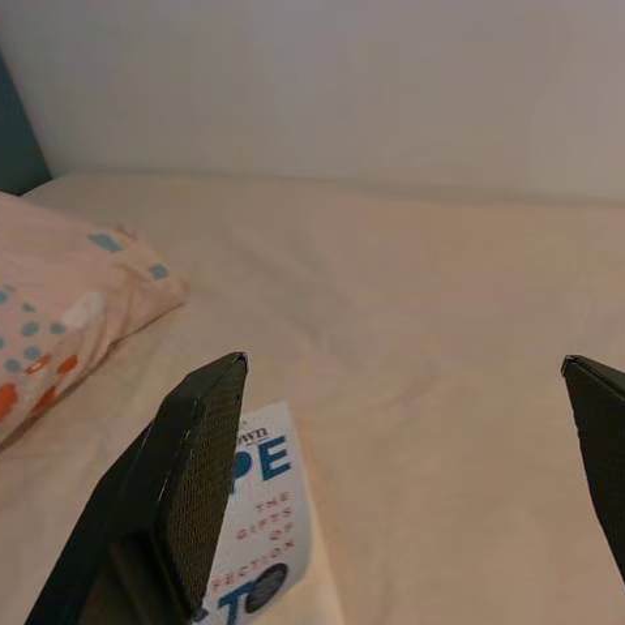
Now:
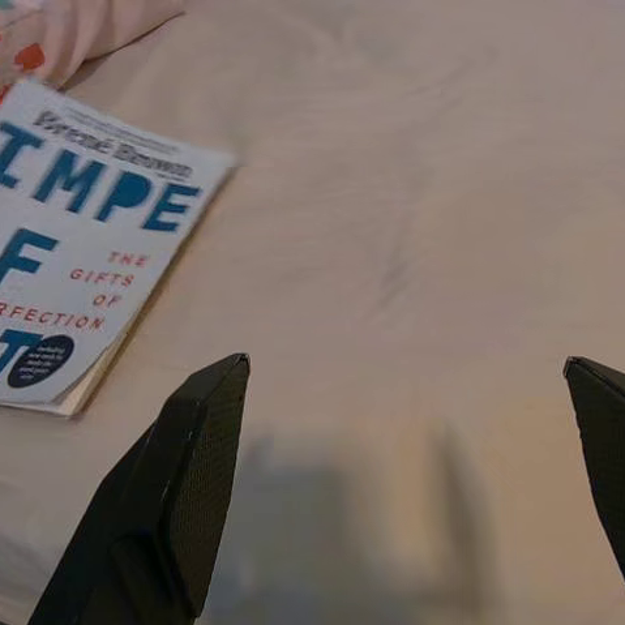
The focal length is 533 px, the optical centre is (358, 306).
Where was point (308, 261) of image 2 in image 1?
[321, 584]
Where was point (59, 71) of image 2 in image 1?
[86, 366]
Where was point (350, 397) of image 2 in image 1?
out of view
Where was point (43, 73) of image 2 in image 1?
[75, 372]
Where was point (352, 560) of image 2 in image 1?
out of view
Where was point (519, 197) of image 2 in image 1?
[467, 521]
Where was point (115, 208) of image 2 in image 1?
hidden
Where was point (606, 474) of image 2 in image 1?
on the gripper
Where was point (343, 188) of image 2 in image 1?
[337, 506]
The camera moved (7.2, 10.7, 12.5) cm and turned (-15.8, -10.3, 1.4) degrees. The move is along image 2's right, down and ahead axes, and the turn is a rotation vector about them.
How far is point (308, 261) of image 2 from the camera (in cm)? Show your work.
Match in image 1: (321, 584)
Lens distortion: small
Corrected for the turn = (321, 584) rotated by (15.8, 10.3, -1.4) degrees = (421, 417)
Shift in y = 417 - 261 = 156 px
Pixels from centre = 417 - 306 = 111 px
Depth = (focal length × move down - pixels from centre × move ahead) / shift = (533 × 10.7 - 111 × 12.5) / 156 = (5703.1 - 1387.5) / 156 = 4315.6 / 156 = 27.7 cm
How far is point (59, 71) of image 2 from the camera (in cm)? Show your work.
Match in image 1: (86, 366)
Lens distortion: small
Corrected for the turn = (86, 366) rotated by (15.8, 10.3, -1.4) degrees = (197, 224)
Shift in y = 224 - 71 = 153 px
Pixels from centre = 224 - 306 = -82 px
Depth = (focal length × move down - pixels from centre × move ahead) / shift = (533 × 10.7 - (-82) × 12.5) / 153 = (5703.1 - (-1025)) / 153 = 6728.1 / 153 = 44.0 cm
